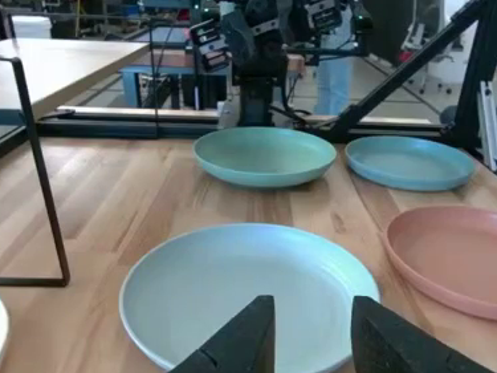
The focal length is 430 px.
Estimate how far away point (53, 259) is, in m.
0.404
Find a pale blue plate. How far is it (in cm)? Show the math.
Pixel: (407, 163)
Edge pixels: (348, 157), (473, 171)
Span in pixels = sqrt((473 - 348)^2 + (171 - 157)^2) = 126 px
Actual span: about 18.0 cm
Depth = focal length * actual span / span in pixels = 430 * 18.0 / 126 = 61.4 cm
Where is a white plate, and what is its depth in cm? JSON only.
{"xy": [199, 278], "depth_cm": 38.4}
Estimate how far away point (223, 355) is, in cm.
7.2
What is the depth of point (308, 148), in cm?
63.6
